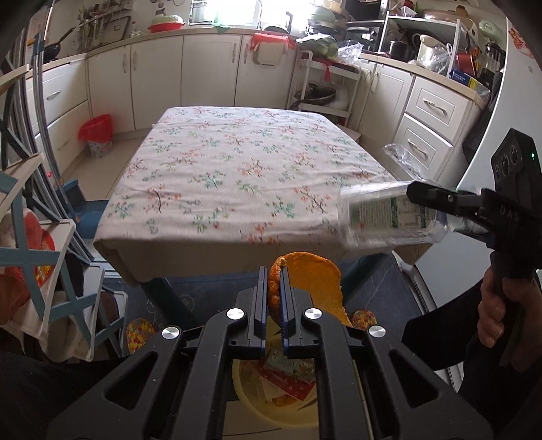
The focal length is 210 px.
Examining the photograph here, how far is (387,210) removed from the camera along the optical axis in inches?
6.27

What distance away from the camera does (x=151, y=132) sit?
373 millimetres

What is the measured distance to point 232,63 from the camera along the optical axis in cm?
104.3

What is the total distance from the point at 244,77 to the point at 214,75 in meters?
0.197

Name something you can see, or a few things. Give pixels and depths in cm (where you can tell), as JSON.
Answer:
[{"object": "orange peel", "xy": [312, 284]}, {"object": "red pail", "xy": [97, 132]}, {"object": "table", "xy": [237, 176], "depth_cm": 29.6}, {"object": "bin", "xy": [271, 403]}]

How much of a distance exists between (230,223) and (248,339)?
166 mm

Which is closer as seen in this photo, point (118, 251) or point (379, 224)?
point (379, 224)

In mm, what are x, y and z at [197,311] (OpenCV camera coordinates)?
(-208, 267, 540)

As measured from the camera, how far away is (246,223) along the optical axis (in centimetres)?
22.7

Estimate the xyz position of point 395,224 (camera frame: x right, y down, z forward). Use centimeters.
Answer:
(10.9, 0.4, 15.7)

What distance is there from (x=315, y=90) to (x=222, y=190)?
1.194m

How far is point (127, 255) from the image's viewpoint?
201mm

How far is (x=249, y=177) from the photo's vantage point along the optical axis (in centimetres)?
29.6

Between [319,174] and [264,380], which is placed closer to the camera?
[319,174]

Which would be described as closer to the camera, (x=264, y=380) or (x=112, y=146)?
(x=264, y=380)

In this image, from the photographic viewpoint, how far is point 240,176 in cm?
29.5

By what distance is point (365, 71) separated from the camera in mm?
948

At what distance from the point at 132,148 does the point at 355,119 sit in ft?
4.953
